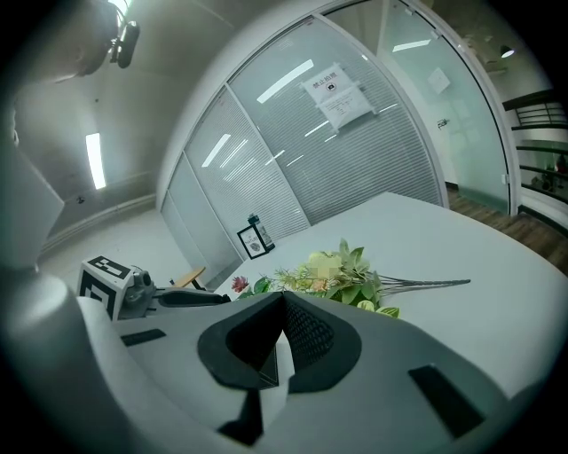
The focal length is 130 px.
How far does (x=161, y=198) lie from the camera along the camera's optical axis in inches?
94.95

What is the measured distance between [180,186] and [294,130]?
2.068m

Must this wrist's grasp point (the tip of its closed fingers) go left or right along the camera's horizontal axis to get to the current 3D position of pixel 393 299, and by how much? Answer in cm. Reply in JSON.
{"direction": "right", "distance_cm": 18.9}

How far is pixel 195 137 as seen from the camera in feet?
4.493

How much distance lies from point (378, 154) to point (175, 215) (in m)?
3.350

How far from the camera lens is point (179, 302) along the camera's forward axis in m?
0.158

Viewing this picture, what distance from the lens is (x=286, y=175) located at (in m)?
1.094

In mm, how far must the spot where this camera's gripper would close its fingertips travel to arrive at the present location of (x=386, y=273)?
249

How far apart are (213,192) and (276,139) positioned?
1.053m

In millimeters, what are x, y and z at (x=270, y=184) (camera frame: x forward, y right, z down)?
(1184, -127, -380)

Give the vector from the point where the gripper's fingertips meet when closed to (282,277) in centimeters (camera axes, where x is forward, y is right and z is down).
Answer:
(14.7, 0.4, 4.7)

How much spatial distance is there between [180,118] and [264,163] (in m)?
1.702

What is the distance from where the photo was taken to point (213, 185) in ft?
4.994

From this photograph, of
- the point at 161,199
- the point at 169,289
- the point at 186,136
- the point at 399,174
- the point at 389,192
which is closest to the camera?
the point at 169,289

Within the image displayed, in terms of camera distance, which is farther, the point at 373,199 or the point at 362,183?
the point at 362,183

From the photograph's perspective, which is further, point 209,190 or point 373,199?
point 209,190

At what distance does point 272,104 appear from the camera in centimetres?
88.6

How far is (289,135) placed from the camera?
0.948m

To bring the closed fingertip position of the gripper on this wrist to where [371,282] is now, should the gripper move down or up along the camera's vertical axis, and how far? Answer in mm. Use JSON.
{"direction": "down", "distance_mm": 30}

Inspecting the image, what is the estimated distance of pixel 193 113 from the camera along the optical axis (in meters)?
1.235

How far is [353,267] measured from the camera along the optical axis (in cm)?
23.8

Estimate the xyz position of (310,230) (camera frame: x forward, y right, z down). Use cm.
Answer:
(79.8, 15.6, 2.7)

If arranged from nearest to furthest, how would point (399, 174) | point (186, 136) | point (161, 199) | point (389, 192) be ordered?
point (389, 192)
point (399, 174)
point (186, 136)
point (161, 199)

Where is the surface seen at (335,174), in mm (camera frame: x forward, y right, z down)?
(929, 386, -392)

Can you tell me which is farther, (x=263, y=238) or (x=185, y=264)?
(x=185, y=264)

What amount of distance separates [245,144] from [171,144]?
1.674 metres

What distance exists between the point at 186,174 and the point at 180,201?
0.640 metres
